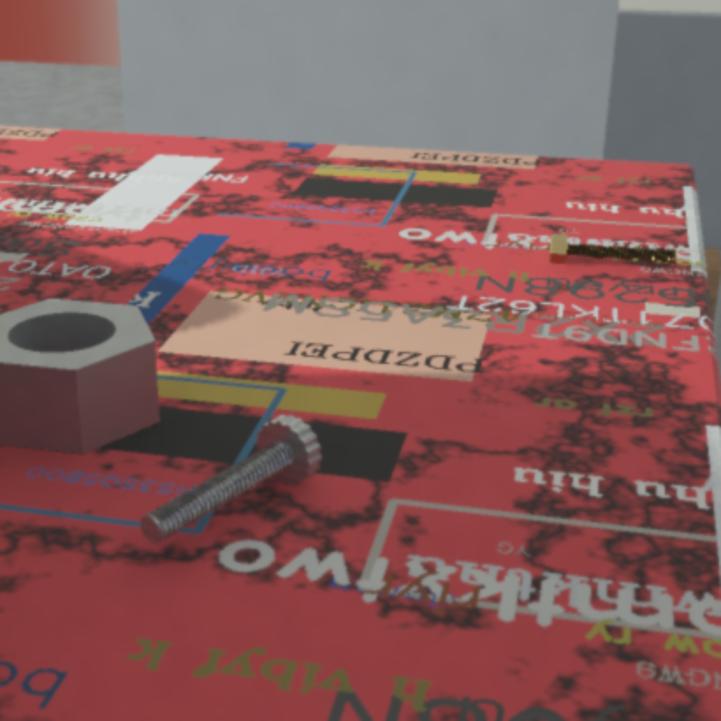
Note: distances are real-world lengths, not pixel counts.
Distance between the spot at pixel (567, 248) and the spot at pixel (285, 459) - 0.165m
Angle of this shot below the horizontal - 23 deg
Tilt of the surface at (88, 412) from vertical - 0 deg
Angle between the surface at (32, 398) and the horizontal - 90 deg
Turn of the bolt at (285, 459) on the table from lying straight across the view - 54 deg
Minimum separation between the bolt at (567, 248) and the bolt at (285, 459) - 0.154m
